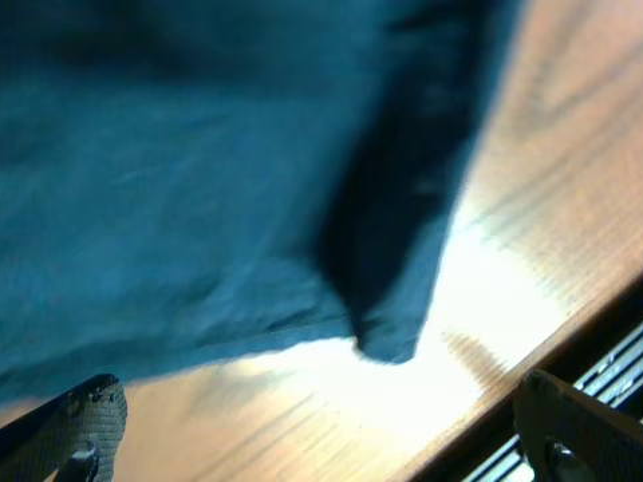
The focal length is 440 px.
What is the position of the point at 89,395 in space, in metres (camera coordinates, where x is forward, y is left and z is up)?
(0.081, 0.044, -0.029)

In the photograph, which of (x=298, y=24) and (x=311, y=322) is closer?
(x=298, y=24)

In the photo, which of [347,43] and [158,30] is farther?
[347,43]

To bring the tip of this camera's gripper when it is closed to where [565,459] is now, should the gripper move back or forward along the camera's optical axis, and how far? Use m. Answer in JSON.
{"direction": "back", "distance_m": 0.017}

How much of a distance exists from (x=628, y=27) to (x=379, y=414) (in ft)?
0.753

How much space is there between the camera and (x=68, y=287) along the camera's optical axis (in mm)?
163

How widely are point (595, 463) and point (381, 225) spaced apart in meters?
0.127

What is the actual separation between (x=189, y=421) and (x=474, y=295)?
0.521 ft

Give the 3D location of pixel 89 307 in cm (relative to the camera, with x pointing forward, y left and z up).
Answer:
(16.9, 9.0, -2.6)

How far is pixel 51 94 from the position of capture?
0.136 meters

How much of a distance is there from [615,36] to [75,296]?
255mm

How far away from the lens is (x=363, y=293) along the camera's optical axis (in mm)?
196

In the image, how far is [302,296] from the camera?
19.7 cm

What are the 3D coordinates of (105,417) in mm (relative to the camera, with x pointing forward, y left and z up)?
(87, 44, -35)

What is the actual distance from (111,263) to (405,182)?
0.394 ft

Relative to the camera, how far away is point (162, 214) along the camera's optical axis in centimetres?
16.3

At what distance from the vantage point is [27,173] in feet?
0.469

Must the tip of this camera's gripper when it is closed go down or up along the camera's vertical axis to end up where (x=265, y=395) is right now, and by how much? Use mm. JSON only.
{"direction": "down", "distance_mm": 43}

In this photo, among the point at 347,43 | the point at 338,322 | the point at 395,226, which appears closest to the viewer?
the point at 347,43

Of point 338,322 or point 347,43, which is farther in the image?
point 338,322

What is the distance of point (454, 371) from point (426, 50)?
178 millimetres

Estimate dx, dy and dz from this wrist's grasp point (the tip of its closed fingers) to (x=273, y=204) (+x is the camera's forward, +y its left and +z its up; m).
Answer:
(0.080, 0.018, 0.049)

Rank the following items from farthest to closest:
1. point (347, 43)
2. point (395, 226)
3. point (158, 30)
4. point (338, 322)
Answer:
point (338, 322), point (395, 226), point (347, 43), point (158, 30)

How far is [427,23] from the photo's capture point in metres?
0.164

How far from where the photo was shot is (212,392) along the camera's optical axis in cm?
20.4

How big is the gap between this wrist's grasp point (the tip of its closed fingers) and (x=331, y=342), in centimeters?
12.1

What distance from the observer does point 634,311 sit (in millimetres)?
272
